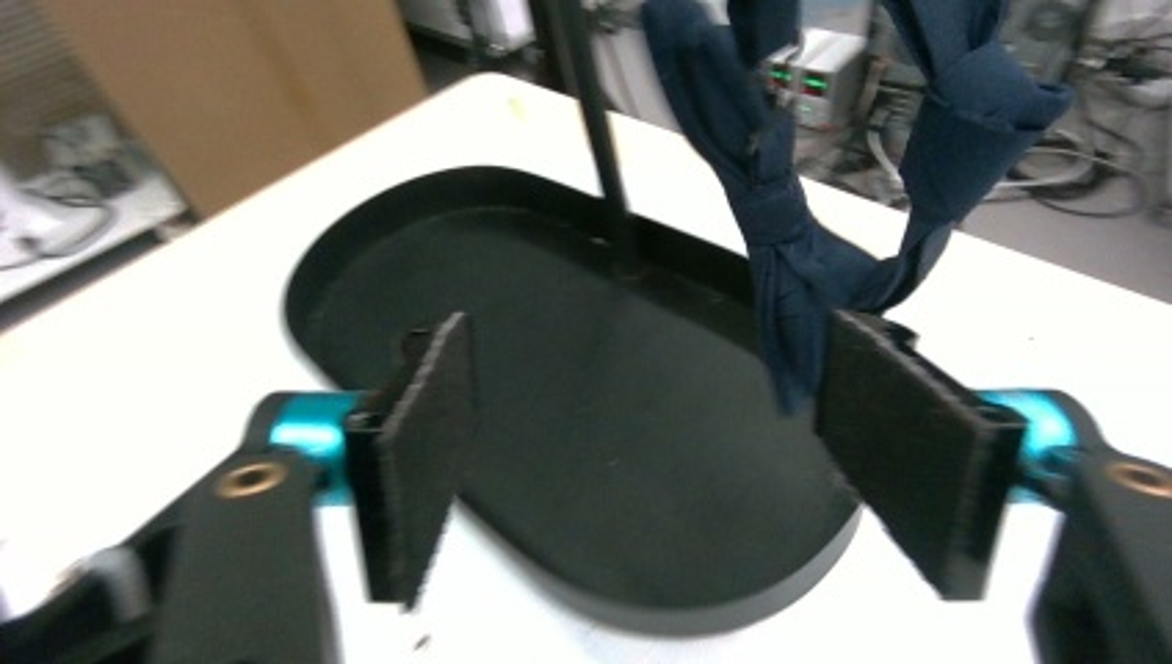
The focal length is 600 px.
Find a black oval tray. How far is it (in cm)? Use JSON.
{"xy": [662, 493], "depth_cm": 22.0}
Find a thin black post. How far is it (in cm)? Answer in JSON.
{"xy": [576, 67], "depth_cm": 21.7}
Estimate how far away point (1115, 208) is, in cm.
120.6
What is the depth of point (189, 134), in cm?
152.1
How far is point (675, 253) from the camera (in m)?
0.28
